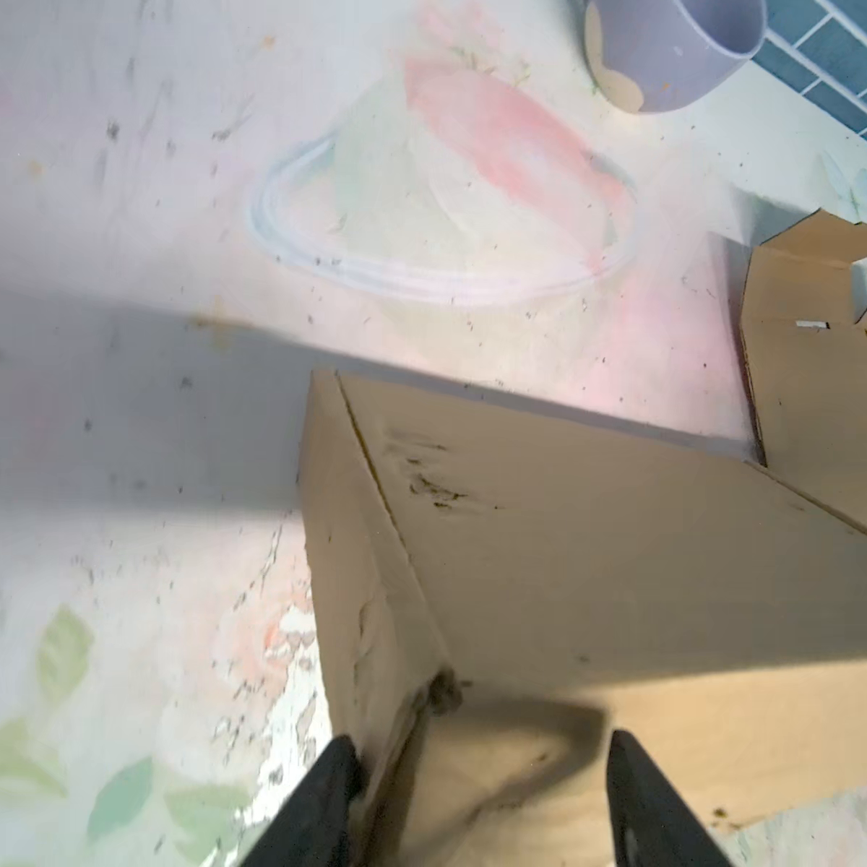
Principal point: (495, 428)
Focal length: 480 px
Please determine the vector pointing from the gripper's fingertips to the grey-blue cup, with components in inches along the camera axes (x right, y down, z forward).
=> 4.6, -11.8, 8.3
